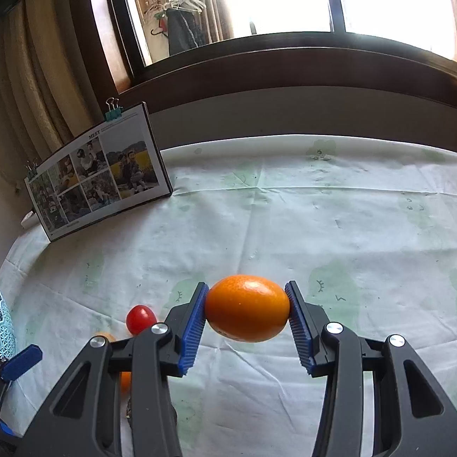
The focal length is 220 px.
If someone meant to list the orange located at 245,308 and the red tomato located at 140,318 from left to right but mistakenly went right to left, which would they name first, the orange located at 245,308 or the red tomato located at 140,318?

the orange

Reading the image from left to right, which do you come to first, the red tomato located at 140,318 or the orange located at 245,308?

the red tomato

